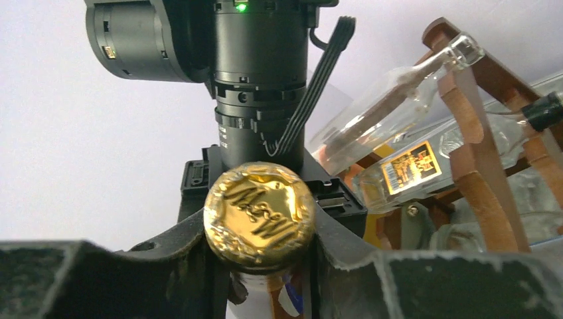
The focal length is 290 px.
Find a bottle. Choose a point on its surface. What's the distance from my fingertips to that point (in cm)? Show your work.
Where the fingertips would meet: pixel (268, 195), depth ~ 14.9 cm
Bottle: pixel (392, 106), depth ~ 30.3 cm
Forward = object depth - fingertip depth = 30.3 - 14.9 = 15.4 cm
Right of the fingertips ~ 12.4 cm
Down from the fingertips ~ -7.5 cm
Straight-line distance = sqrt(forward**2 + right**2 + down**2) = sqrt(15.4**2 + 12.4**2 + (-7.5)**2) = 21.1 cm
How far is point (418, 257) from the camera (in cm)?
3.4
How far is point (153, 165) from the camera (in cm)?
60.1
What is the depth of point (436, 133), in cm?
33.7
